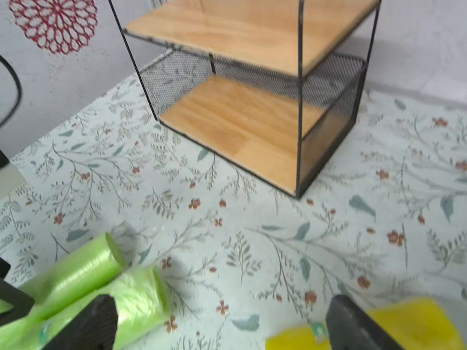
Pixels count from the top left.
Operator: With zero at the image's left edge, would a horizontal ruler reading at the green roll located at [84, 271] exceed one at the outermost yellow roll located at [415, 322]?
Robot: No.
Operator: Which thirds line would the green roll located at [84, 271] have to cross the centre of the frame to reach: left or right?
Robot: Right.
